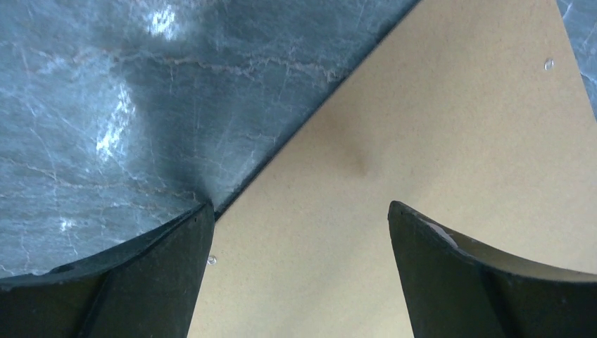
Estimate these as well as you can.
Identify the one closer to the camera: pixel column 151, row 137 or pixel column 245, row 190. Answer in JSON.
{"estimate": "pixel column 151, row 137"}
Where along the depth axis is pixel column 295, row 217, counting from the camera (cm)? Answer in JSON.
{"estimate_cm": 16.0}
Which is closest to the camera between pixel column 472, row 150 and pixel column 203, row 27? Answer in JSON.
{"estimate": "pixel column 203, row 27"}
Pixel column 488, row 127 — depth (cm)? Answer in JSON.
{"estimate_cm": 16.2}
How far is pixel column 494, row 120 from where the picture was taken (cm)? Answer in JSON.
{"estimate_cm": 16.1}
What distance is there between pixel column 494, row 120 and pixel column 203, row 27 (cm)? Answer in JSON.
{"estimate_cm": 14.9}
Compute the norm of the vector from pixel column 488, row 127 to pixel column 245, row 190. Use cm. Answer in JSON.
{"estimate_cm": 13.2}
